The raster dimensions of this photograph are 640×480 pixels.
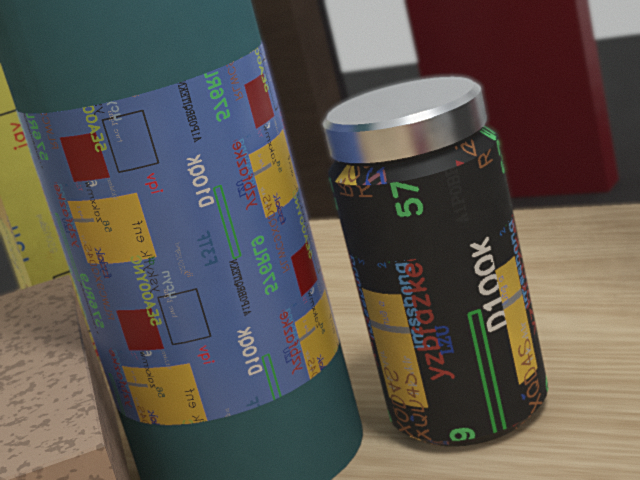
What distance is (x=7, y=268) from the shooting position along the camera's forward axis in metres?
3.98

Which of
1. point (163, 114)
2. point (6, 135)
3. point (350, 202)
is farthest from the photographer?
point (6, 135)

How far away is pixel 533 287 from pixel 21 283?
0.873ft

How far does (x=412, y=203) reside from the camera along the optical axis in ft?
1.28

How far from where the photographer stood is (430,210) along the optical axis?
15.36 inches

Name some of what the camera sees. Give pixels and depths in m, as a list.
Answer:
- jar (436, 260): 0.396 m

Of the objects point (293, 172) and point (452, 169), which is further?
point (293, 172)

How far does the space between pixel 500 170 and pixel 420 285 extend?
0.05 m

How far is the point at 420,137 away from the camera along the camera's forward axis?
0.39 metres

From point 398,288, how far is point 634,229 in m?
0.22

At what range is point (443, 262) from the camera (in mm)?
396

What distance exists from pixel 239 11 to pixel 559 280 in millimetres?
229

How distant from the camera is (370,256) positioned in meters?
0.41

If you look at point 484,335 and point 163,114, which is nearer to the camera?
point 163,114

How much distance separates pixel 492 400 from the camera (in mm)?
414

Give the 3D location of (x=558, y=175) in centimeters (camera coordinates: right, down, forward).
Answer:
(66.8, -18.1, 328.5)

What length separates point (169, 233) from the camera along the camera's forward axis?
382mm

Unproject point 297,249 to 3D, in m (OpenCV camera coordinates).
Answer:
(-0.008, 0.003, 0.410)
